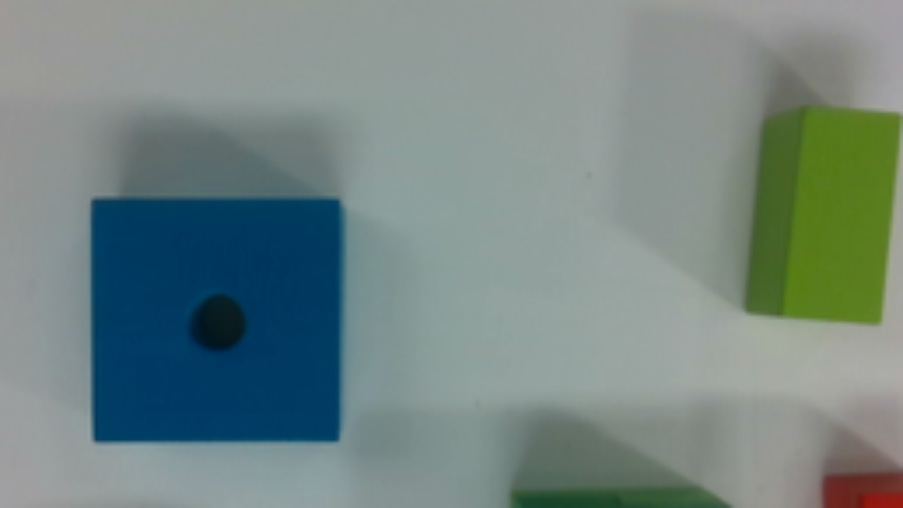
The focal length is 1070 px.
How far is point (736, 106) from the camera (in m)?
0.328
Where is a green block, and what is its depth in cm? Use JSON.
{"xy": [827, 159], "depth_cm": 30.1}
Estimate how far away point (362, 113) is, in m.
0.328
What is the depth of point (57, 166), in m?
0.329
